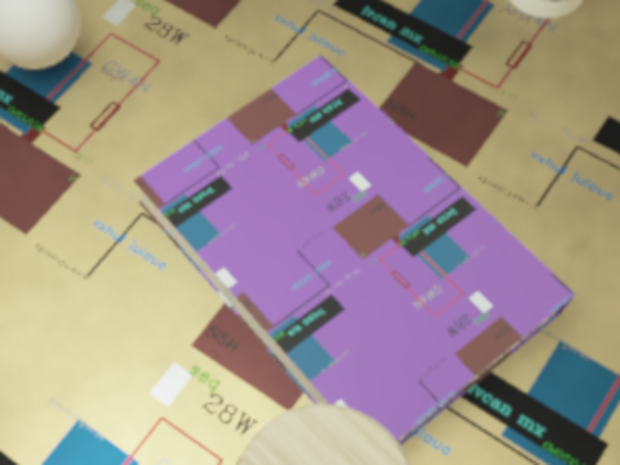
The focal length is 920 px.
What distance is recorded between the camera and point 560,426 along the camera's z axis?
0.468 metres

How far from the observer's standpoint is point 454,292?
0.475 metres

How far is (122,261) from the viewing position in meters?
0.502

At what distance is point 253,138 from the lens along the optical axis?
0.515 m

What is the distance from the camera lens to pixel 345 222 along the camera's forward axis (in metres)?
0.492

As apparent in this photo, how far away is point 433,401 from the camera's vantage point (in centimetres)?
44.6
